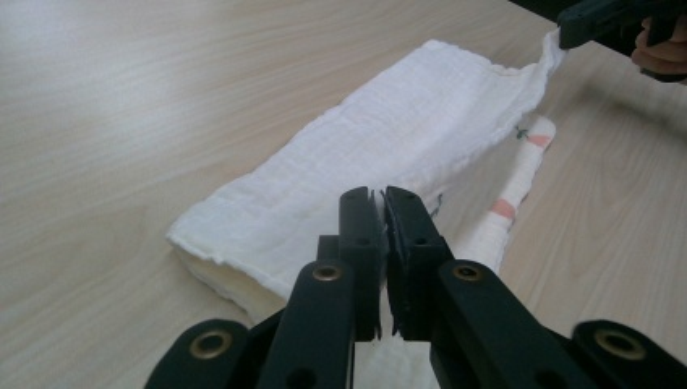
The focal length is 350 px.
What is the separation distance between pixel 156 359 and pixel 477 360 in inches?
5.08

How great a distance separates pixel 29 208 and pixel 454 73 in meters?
0.298

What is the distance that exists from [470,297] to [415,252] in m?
0.016

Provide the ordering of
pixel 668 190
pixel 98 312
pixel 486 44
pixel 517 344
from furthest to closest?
1. pixel 486 44
2. pixel 668 190
3. pixel 98 312
4. pixel 517 344

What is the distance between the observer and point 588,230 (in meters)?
0.228

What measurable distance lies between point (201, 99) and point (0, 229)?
12.6cm

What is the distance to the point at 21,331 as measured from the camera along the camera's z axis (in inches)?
5.17

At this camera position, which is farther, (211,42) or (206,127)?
(211,42)

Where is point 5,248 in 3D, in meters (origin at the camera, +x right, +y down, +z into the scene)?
(-0.143, 0.023, 0.148)

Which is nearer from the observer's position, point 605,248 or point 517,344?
point 517,344

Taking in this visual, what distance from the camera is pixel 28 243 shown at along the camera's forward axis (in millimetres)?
151

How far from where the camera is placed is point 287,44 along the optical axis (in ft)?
1.000

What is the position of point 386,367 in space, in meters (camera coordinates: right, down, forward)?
(0.017, 0.070, 0.142)

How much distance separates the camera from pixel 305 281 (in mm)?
69

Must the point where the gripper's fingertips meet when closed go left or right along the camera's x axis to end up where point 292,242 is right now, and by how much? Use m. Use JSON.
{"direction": "left", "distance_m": 0.034}

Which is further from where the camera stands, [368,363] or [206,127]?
[206,127]

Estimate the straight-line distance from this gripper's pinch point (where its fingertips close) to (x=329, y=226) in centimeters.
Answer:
6.6

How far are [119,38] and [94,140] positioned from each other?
114 mm

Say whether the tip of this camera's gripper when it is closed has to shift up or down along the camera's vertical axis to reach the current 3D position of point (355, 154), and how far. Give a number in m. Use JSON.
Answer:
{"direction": "up", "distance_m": 0.032}

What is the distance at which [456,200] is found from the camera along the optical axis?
222mm

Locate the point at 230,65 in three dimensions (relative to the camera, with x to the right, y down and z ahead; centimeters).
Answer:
(-8.6, -9.9, 26.7)

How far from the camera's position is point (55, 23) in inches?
10.14

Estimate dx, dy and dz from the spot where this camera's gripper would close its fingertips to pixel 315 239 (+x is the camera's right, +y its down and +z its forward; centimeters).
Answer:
(-2.3, 1.4, 5.6)

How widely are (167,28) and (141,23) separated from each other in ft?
0.065

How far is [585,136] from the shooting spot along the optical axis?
304mm

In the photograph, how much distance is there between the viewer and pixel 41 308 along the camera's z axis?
5.39 inches

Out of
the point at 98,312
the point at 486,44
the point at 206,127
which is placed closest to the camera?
the point at 98,312
